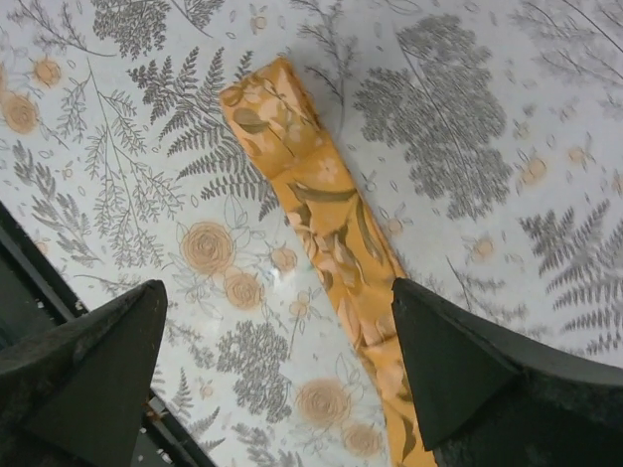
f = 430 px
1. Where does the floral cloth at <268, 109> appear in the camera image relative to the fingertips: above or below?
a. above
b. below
a
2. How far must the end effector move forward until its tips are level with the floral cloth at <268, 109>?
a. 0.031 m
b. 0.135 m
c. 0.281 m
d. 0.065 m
b
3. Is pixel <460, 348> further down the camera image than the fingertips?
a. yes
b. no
a
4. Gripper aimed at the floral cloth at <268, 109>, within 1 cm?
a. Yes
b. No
b
